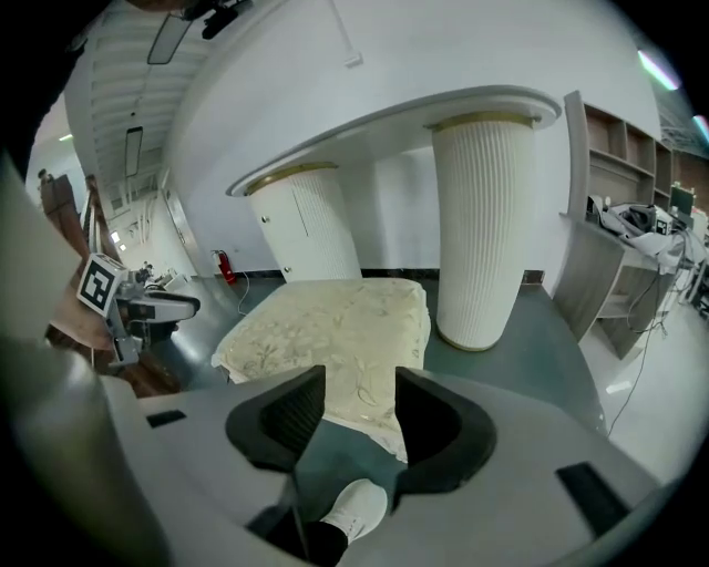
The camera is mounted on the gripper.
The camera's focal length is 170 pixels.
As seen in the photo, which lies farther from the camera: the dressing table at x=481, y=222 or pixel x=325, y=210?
pixel x=325, y=210
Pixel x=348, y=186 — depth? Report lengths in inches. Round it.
33 in
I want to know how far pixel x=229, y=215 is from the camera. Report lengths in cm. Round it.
136 cm
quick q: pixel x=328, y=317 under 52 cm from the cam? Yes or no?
yes
